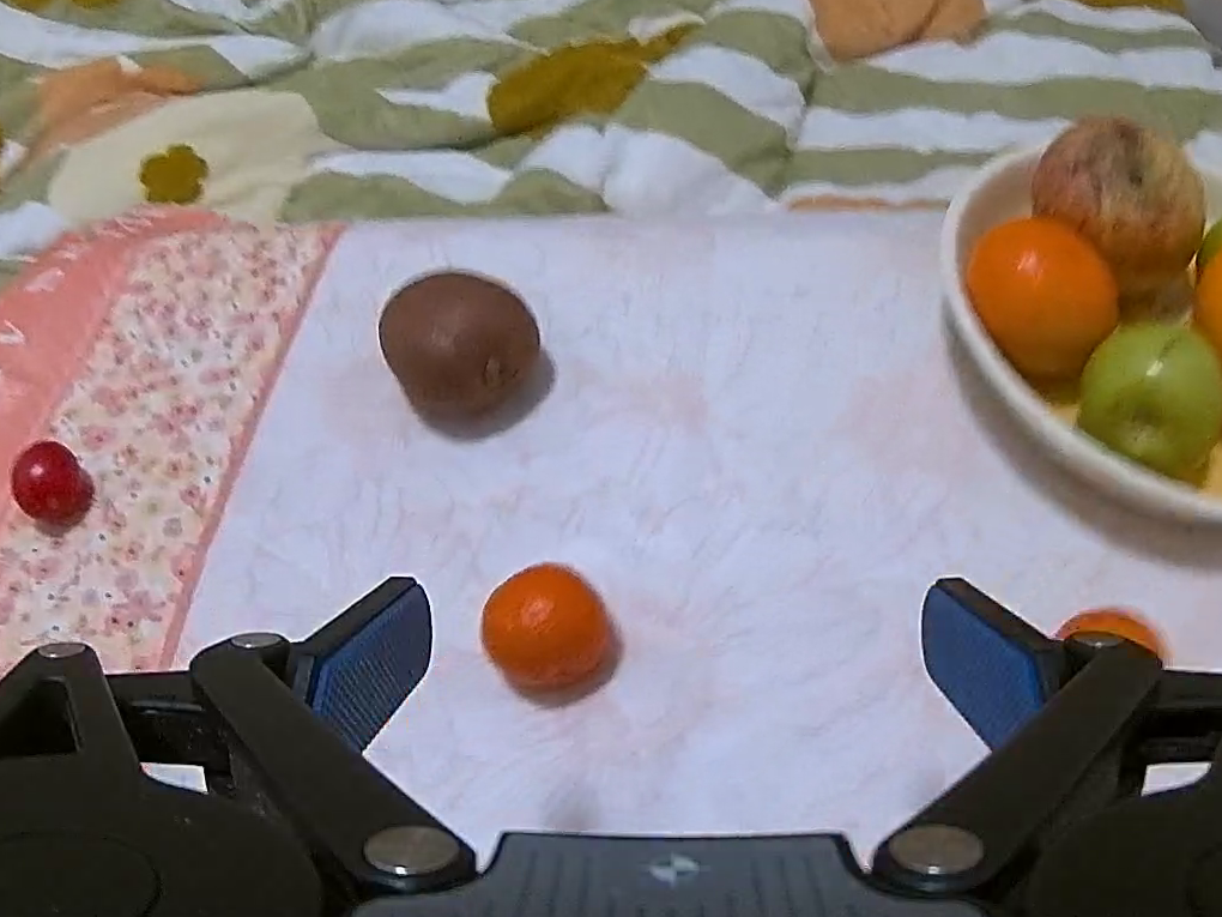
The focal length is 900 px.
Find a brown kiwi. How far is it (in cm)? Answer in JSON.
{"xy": [458, 344], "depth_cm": 29.2}
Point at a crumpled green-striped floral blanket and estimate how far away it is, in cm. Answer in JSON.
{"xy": [539, 50], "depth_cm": 82.6}
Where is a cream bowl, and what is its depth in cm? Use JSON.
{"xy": [979, 326], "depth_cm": 28.7}
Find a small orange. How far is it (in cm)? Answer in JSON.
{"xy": [545, 628], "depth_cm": 23.0}
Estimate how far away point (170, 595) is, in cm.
26.7
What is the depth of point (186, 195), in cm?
70.4
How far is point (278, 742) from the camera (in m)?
0.07
